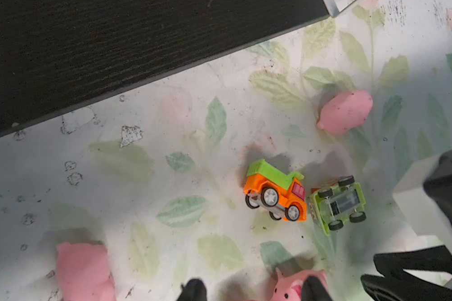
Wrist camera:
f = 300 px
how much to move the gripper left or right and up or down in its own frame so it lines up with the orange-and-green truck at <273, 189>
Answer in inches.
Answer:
Right: 0.6 inches / down: 2.1 inches
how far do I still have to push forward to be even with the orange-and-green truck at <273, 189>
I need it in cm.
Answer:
Approx. 10.4 centimeters
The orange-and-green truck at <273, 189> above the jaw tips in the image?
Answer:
Yes
